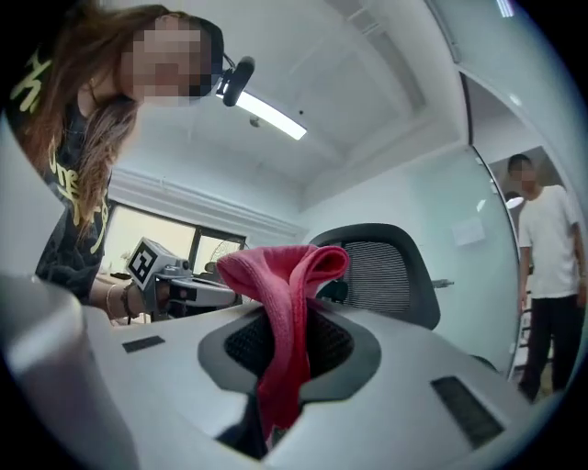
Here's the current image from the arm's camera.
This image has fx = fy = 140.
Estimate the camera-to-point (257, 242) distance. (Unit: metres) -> 2.8
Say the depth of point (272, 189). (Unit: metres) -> 3.0
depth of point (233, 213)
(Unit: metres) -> 2.2
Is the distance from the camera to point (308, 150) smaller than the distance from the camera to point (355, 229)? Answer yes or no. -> No
